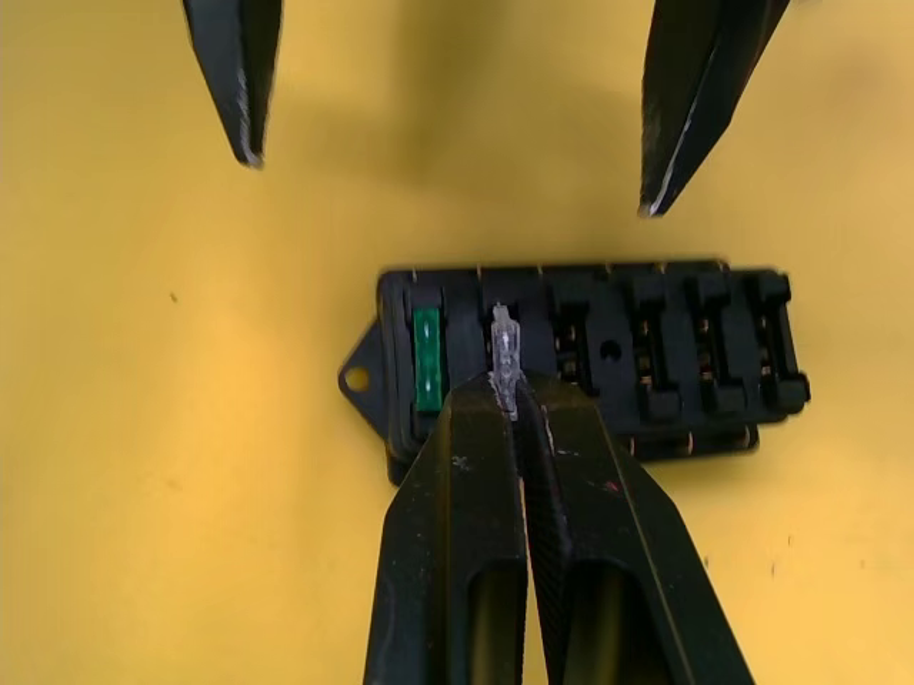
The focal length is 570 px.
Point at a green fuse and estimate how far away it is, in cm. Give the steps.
Position in the image: (426, 320)
Edges: (425, 308), (429, 411)
Size in the image = √((429 − 425)² + (411 − 308)²) = 103 px
Real size ≈ 2.0 cm
Depth = focal length × real size / size in the image = 570 × 2.0 / 103 = 11.1 cm
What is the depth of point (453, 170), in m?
0.143
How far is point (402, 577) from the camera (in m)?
0.058
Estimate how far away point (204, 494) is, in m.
0.119
